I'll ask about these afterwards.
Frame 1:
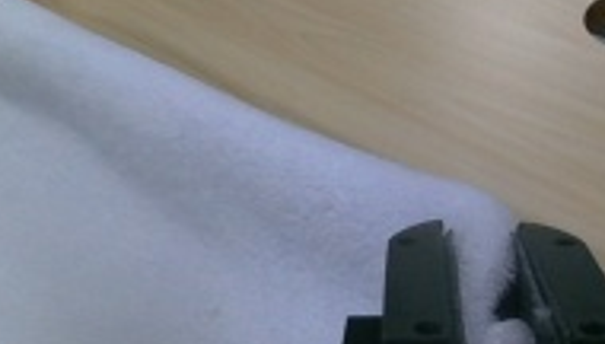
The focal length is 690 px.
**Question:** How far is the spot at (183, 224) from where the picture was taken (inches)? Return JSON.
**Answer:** {"answer_in": 7.1}

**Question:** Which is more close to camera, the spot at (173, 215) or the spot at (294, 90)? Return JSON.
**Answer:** {"answer": "spot at (173, 215)"}

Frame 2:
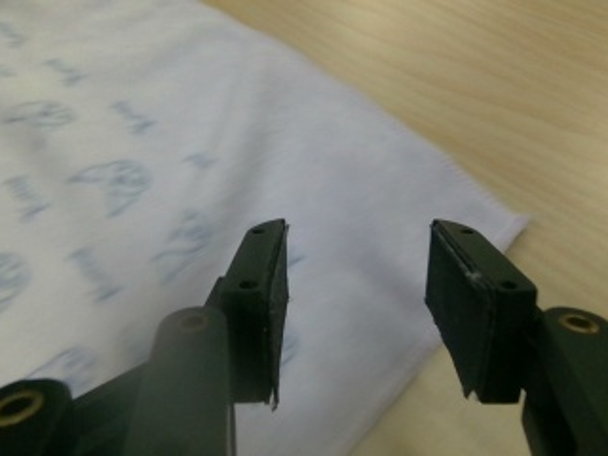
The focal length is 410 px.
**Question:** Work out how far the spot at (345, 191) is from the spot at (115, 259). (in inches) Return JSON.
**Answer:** {"answer_in": 3.8}

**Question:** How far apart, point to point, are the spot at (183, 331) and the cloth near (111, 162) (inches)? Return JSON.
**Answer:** {"answer_in": 5.9}

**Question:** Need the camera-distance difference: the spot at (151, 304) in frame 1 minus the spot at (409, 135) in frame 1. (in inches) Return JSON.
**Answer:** {"answer_in": -4.5}

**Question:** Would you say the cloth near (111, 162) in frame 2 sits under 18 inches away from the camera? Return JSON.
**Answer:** {"answer": true}

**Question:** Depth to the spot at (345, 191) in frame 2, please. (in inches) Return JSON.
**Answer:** {"answer_in": 7.0}

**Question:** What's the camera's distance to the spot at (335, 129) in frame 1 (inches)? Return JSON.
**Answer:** {"answer_in": 12.2}

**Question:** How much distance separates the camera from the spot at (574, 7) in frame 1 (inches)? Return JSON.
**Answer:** {"answer_in": 12.9}

